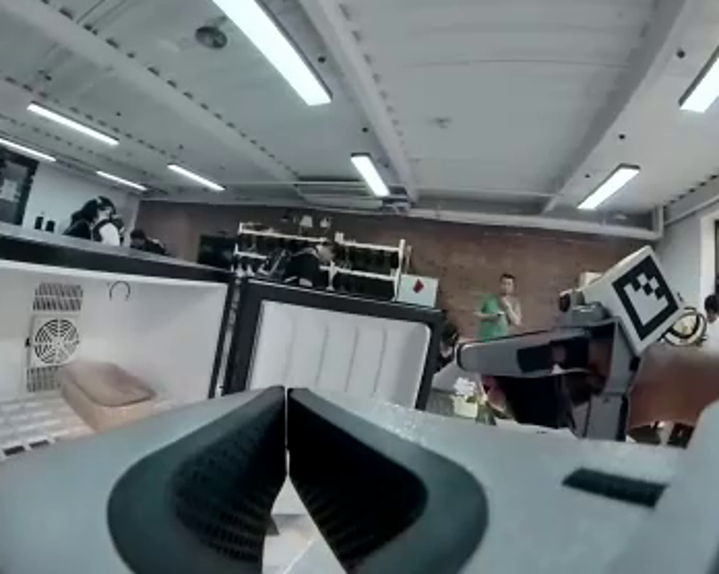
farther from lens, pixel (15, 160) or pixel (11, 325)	pixel (15, 160)
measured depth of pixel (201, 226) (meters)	4.77
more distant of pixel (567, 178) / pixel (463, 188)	pixel (463, 188)
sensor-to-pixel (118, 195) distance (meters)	4.29
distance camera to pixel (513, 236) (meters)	4.73
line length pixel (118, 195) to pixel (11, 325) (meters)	5.70
